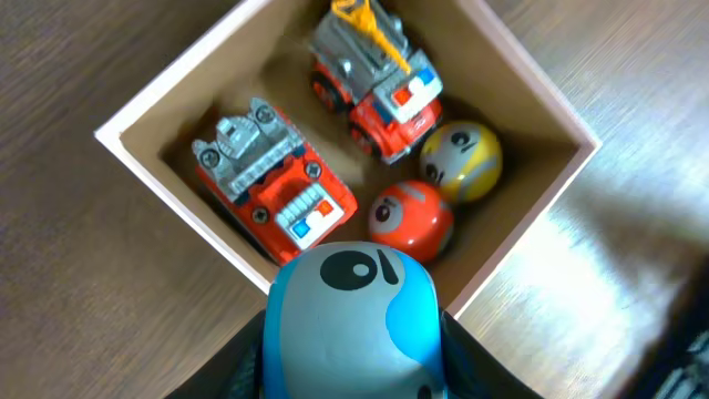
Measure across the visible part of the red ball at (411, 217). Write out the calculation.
Physical size ≈ 5.7 cm
Endpoints: (375, 201), (451, 235)
Apparent size = sqrt((451 - 375)^2 + (235 - 201)^2) = 83 px
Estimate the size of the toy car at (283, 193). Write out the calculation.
Physical size ≈ 8.7 cm
Endpoints: (219, 120), (322, 238)
Apparent size = sqrt((322 - 219)^2 + (238 - 120)^2) = 157 px
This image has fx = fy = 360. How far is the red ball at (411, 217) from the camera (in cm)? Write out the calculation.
Distance from the camera = focal length * physical size / apparent size = 360 * 5.7 / 83 = 24.7 cm
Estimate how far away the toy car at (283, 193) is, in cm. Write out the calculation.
Distance from the camera = focal length * physical size / apparent size = 360 * 8.7 / 157 = 19.9 cm
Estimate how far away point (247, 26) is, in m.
0.181
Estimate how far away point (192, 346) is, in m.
0.261
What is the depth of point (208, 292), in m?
0.264
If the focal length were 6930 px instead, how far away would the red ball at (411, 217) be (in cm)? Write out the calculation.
Distance from the camera = focal length * physical size / apparent size = 6930 * 5.7 / 83 = 475.9 cm
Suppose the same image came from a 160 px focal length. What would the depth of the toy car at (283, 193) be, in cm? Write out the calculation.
Distance from the camera = focal length * physical size / apparent size = 160 * 8.7 / 157 = 8.9 cm
